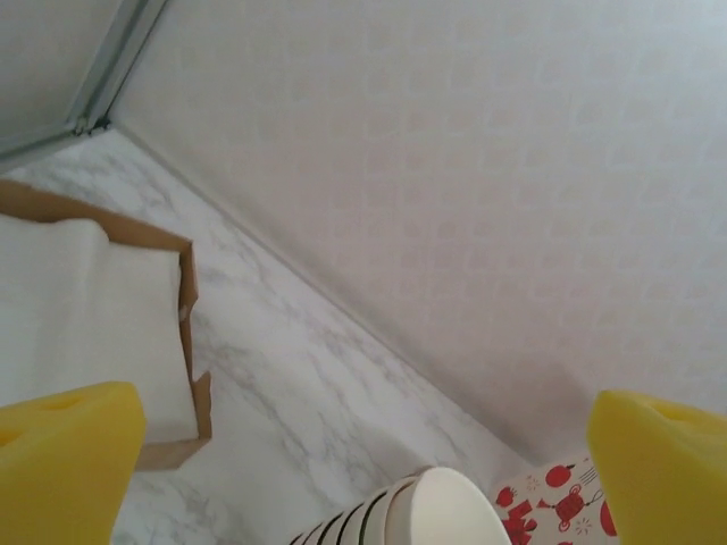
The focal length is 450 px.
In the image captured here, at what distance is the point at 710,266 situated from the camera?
0.557 m

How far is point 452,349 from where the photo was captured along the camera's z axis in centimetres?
69.8

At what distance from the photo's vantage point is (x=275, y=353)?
515 mm

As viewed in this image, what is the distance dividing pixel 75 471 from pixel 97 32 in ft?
1.841

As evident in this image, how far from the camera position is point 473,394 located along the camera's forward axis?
73.8cm

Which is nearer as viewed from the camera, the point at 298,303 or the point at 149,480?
the point at 149,480

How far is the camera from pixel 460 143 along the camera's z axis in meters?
0.533

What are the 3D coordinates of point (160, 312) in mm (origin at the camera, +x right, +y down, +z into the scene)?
(-185, 39, 407)

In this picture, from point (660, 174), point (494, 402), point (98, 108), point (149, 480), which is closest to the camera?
point (149, 480)

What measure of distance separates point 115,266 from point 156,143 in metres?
0.264

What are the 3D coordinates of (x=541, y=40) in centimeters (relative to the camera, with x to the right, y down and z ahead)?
(18.9, -24.3, 46.4)

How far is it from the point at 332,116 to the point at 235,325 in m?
0.275

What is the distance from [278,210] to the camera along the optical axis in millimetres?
625

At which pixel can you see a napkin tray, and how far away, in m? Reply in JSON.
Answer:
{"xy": [91, 307], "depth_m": 0.356}

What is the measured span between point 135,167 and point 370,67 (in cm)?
31.0

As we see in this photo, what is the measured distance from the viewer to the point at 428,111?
0.521m

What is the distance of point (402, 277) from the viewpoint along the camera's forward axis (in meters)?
0.645

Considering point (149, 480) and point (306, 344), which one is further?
point (306, 344)
